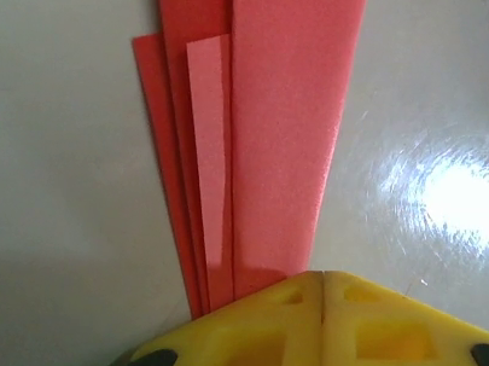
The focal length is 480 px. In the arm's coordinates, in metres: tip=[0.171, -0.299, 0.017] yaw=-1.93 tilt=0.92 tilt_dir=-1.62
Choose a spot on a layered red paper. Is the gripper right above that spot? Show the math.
Layered red paper: at (291, 48)
Where the gripper would land: (305, 288)
Error right in the image ≈ -0.007 m
Error up in the image ≈ 0.049 m
Image right, in the arm's axes = (cos(yaw), sin(yaw)) = (cos(-1.93), sin(-1.93)) = (-0.352, -0.936)
Image up, in the arm's axes = (-sin(yaw), cos(yaw)) = (0.936, -0.352)
Move = error right · image right + error up · image up = -0.007 · (-0.352, -0.936) + 0.049 · (0.936, -0.352) = (0.048, -0.011) m
Goal = tip + move = (0.171, -0.299) + (0.048, -0.011) = (0.219, -0.310) m
Distance to move = √(0.048² + (-0.011)²) = 0.049 m
Lined up (within 0.02 m)? 0.049 ≥ 0.02, so no
